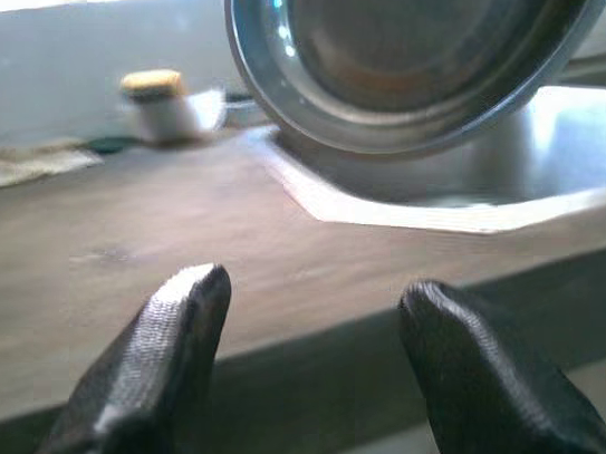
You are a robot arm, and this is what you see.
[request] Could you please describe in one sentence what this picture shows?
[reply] A slightly blurry view between two dark gripper fingers shows a shiny, round metal dish or pan tilted above a countertop, near what looks like a metal sink, with a small pale container with a yellowish-brown top further back.
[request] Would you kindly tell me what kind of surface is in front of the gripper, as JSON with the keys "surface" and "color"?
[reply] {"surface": "countertop", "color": "greyish brown"}
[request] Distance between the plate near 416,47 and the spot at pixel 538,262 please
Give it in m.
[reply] 0.146 meters
